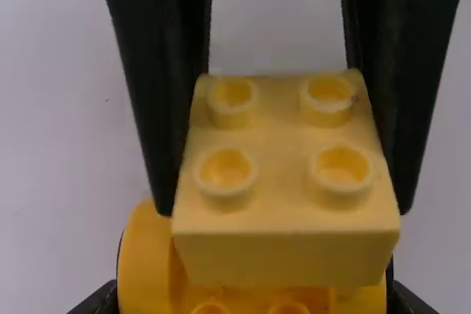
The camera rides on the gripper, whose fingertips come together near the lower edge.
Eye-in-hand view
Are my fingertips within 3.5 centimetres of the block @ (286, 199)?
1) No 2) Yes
1) No
